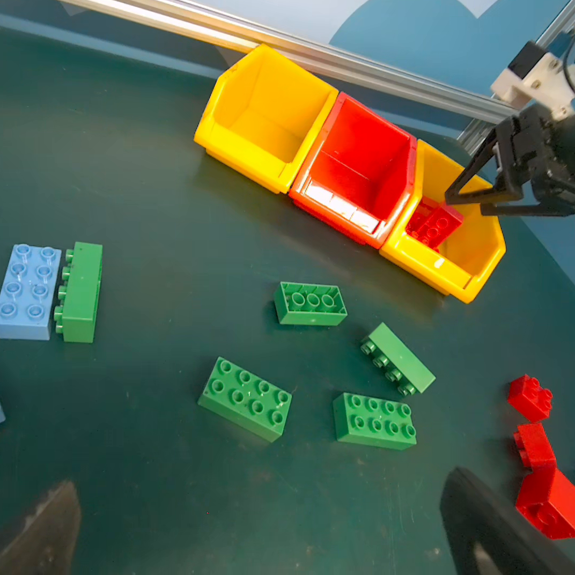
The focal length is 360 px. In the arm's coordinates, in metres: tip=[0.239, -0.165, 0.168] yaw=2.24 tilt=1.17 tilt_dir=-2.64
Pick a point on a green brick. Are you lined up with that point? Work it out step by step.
Green brick: at (245, 398)
Spot straight below the gripper: (150, 552)
Offset right in the image ≈ 0.051 m
Offset up in the image ≈ 0.085 m
Image right, in the arm's axes = (cos(yaw), sin(yaw)) = (cos(2.24), sin(2.24)) = (-0.620, 0.784)
Image up, in the arm's axes = (-sin(yaw), cos(yaw)) = (-0.784, -0.620)
Move = offset right × image right + offset up × image up = 0.051 × (-0.620, 0.784) + 0.085 × (-0.784, -0.620) = (-0.098, -0.013) m
New position = tip + move = (0.239, -0.165) + (-0.098, -0.013) = (0.141, -0.178) m
Length of the move = √((-0.098)² + (-0.013)²) = 0.099 m
Lined up (within 0.02 m)? 0.099 ≥ 0.02, so no
